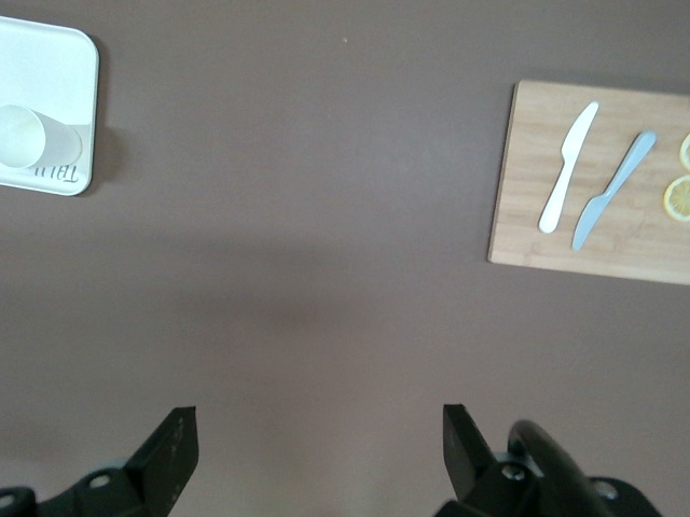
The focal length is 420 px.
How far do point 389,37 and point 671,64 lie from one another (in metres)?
0.364

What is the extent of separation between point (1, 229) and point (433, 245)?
62.6 cm

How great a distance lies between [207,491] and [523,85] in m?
0.749

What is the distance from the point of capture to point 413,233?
1.902ft

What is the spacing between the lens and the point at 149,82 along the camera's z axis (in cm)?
56.5

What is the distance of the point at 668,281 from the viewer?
0.568 meters

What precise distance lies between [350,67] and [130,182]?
345 mm

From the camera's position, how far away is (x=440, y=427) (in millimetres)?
619

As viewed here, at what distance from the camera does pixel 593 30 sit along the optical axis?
531mm

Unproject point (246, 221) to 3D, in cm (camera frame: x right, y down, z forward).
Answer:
(-14.2, -5.5, 58.7)

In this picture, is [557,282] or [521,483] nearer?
[521,483]

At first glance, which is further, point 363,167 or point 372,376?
point 372,376

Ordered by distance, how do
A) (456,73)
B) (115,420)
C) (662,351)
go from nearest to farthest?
(456,73) < (662,351) < (115,420)

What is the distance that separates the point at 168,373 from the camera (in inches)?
24.56

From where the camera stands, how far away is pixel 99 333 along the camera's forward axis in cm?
62.0

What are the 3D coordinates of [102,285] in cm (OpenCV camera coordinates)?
(-35.9, 3.8, 60.9)

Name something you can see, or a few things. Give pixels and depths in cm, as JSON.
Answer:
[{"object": "tray", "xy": [54, 65], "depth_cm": 56.2}, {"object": "cup", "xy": [27, 137], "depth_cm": 50.8}]

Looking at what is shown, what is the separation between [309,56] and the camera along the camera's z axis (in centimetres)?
55.1
